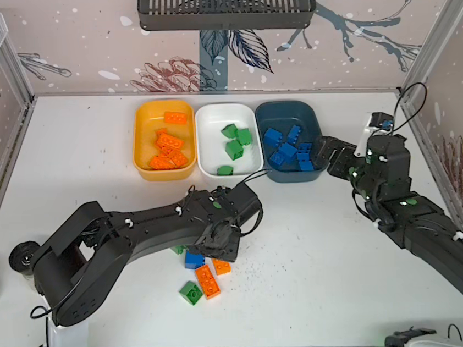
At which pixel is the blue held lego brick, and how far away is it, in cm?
(287, 159), 105.4 cm
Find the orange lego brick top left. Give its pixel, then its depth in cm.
(162, 161), 105.5 cm
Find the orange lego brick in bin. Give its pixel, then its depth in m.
(170, 117), 1.159 m
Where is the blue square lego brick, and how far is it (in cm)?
(273, 137), 108.8 cm
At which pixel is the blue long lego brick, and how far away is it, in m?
(295, 132), 1.099 m
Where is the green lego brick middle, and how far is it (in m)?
(244, 135), 1.087 m
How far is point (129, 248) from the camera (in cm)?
48.6
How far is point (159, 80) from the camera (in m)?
1.248
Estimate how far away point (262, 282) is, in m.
0.869
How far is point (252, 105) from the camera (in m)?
1.114
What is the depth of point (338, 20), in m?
1.097
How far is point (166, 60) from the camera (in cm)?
119.6
